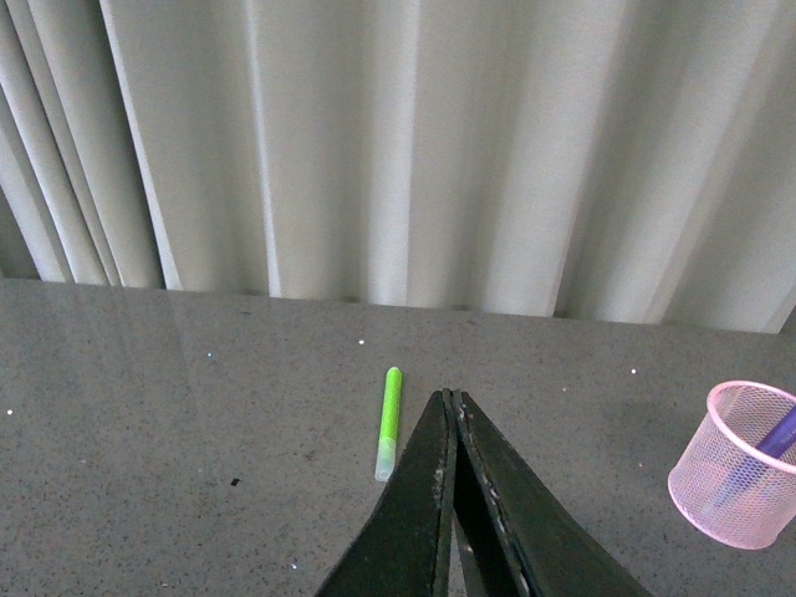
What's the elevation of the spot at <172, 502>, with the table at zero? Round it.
0 cm
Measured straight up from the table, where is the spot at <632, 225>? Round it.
13 cm
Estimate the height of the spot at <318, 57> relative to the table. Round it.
29 cm
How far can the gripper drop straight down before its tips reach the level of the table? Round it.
27 cm
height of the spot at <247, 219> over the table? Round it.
10 cm
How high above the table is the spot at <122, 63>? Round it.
28 cm
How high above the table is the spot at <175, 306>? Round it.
0 cm
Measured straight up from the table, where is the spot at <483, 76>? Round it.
28 cm
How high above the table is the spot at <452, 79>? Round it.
28 cm
